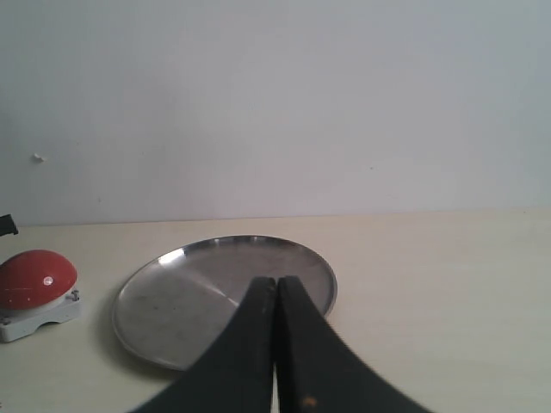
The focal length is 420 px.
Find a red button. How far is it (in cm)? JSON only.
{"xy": [34, 288], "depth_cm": 44.8}
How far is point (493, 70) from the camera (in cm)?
59.8
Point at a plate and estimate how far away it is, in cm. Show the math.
Position in the image: (216, 293)
Endpoints: (116, 333), (319, 256)
Size in pixels = √((319 − 116)² + (333 − 256)²) = 217 px
Physical size ≈ 24.8 cm
Distance from the camera = focal length × physical size / size in pixels = 420 × 24.8 / 217 = 48.0 cm
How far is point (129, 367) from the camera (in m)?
0.411
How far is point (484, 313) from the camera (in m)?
0.443
